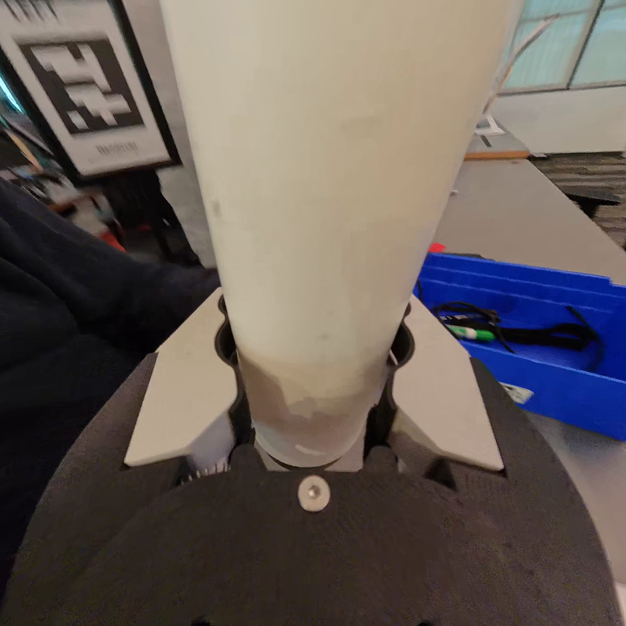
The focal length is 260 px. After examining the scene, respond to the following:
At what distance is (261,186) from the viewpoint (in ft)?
0.17

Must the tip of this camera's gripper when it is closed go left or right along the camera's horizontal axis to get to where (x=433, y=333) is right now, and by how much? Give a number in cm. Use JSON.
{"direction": "right", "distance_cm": 4.4}

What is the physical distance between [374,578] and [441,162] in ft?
0.24

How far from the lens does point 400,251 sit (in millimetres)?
66

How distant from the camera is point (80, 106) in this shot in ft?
1.80

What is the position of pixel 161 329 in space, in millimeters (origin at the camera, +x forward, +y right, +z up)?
(376, -217, -23)

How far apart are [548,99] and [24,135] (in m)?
5.53

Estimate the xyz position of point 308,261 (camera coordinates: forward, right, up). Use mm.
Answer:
(62, -1, 12)

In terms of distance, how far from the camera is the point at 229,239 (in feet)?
0.21

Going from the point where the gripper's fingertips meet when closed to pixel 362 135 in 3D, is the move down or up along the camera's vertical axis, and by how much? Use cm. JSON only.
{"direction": "up", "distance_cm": 1.6}

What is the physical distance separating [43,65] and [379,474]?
0.85 m

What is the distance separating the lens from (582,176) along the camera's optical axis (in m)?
3.08

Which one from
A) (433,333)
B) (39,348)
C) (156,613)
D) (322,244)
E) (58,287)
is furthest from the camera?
(58,287)

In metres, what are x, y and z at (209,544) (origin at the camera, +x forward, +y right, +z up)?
(0.043, -0.017, -0.038)

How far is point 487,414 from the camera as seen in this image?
69 mm

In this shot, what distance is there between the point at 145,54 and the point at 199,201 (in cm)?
52.3

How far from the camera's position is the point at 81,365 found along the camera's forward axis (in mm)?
297

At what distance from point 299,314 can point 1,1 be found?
0.83m

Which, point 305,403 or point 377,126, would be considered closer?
point 377,126

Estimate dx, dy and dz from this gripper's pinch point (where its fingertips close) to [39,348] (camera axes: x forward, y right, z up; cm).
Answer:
(10.4, -26.7, -5.0)

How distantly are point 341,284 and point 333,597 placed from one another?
0.06 meters

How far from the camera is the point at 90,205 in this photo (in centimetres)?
154.7

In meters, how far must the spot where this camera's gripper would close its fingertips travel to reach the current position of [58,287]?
0.31

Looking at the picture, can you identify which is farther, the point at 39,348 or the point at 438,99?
the point at 39,348

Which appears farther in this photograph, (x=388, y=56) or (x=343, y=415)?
(x=343, y=415)

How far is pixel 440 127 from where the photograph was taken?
0.05 m

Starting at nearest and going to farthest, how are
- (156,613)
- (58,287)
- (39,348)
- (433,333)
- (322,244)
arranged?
(156,613), (322,244), (433,333), (39,348), (58,287)
